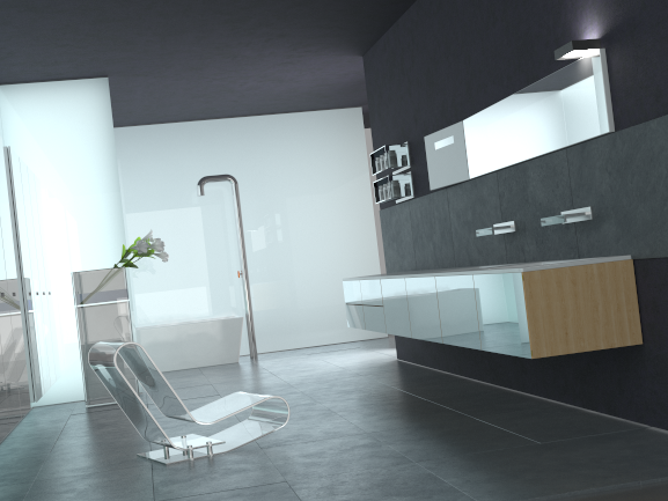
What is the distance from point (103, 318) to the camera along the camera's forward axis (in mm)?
11280

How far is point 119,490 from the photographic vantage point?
6.33 m

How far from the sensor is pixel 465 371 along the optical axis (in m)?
10.0

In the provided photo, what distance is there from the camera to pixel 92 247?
39.6 feet

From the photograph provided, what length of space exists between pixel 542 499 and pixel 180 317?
10644 mm

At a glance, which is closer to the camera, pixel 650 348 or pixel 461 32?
pixel 650 348

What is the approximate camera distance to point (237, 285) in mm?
16201

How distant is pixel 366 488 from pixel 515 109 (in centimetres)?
357

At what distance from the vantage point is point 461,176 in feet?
30.7

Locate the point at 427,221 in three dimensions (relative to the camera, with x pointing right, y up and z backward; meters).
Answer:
(0.97, 0.30, -10.68)

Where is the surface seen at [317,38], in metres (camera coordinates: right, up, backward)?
(-0.18, 2.37, -11.48)

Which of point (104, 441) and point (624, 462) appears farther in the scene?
point (104, 441)

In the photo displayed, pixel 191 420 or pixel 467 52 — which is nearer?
pixel 191 420

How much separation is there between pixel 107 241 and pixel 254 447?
5.40m

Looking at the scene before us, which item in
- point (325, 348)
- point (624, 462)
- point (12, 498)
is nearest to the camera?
point (624, 462)

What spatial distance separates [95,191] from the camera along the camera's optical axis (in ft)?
39.7

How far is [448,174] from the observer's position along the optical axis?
9609 mm

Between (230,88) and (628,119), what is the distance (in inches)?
329

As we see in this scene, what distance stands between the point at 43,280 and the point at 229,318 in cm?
469

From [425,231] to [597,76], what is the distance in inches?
174

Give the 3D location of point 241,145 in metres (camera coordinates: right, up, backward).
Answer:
(-1.47, 1.67, -16.30)

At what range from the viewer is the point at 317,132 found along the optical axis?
16530 mm

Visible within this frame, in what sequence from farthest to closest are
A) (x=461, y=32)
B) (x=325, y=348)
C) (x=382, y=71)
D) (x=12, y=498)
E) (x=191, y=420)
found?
1. (x=325, y=348)
2. (x=382, y=71)
3. (x=461, y=32)
4. (x=191, y=420)
5. (x=12, y=498)
